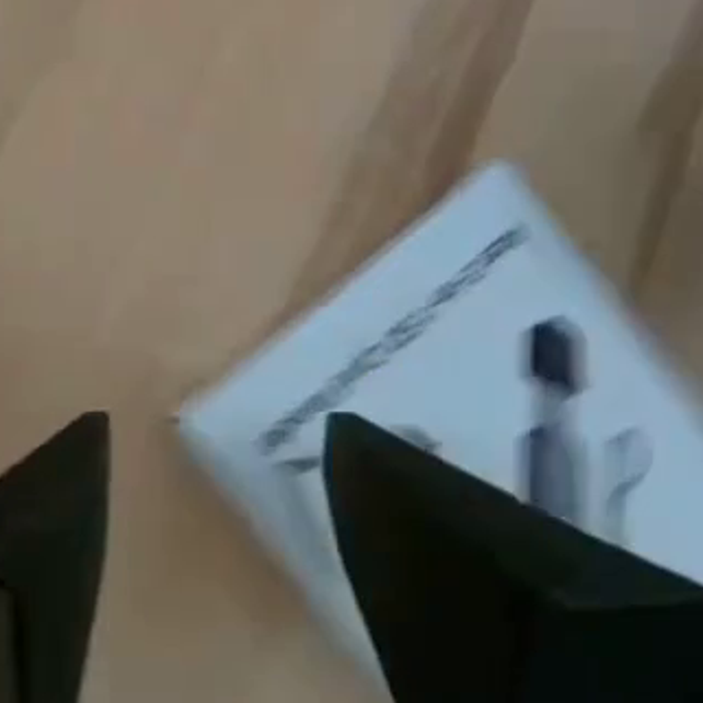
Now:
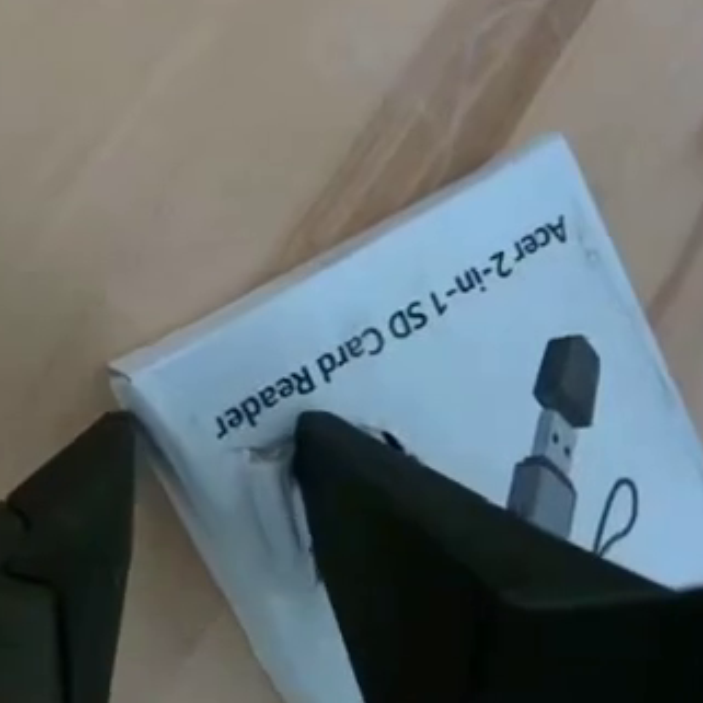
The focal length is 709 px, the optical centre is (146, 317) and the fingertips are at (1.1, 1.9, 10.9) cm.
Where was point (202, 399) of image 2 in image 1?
[245, 427]
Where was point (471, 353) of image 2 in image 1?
[463, 350]
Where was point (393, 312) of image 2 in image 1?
[389, 328]
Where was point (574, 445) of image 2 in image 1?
[575, 410]
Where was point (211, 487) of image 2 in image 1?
[262, 498]
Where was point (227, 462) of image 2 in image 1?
[272, 476]
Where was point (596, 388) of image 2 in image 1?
[586, 358]
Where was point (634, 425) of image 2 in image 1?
[628, 384]
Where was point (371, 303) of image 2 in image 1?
[368, 325]
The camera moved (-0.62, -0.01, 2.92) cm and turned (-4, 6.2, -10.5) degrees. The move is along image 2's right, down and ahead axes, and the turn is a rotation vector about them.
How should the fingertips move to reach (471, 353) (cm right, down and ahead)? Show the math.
Match in image 1: (463, 350)
Lens distortion: small
Without the rotation = (463, 350) rotated by (4, -6.2, 10.5) degrees = (368, 348)
Disparity in x = 368 - 471 = -103 px
Pixels from centre = 368 - 146 = 222 px
Depth = (focal length * move right - pixels from centre * move ahead) / disparity = (709 * (-0.62) - 222 * 2.92) / (-103) = (-439.58 - 648.24) / (-103) = -1087.82 / (-103) = 10.6 cm
Right of the camera = (x - centre x) * depth / focal length = (471 - 146) * 10.6 / 709 = 4.9 cm
Down from the camera = (y - centre y) * depth / focal length = (353 - 317) * 10.6 / 709 = 0.5 cm
Offset = (right, down, depth) - fingertips = (4.9, 0.5, 10.6) - (1.1, 1.9, 10.9) = (3.8, -1.4, -0.3) cm
Between the fingers? maybe
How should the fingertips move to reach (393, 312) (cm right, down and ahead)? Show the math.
Match in image 1: (389, 328)
Lens distortion: small
Without the rotation = (389, 328) rotated by (4, -6.2, 10.5) degrees = (305, 315)
Disparity in x = 305 - 393 = -88 px
Pixels from centre = 305 - 146 = 159 px
Depth = (focal length * move right - pixels from centre * move ahead) / disparity = (709 * (-0.62) - 159 * 2.92) / (-88) = (-439.58 - 464.28) / (-88) = -903.86 / (-88) = 10.3 cm
Right of the camera = (x - centre x) * depth / focal length = (393 - 146) * 10.3 / 709 = 3.6 cm
Down from the camera = (y - centre y) * depth / focal length = (312 - 317) * 10.3 / 709 = -0.1 cm
Offset = (right, down, depth) - fingertips = (3.6, -0.1, 10.3) - (1.1, 1.9, 10.9) = (2.5, -2.0, -0.6) cm
Between the fingers? no
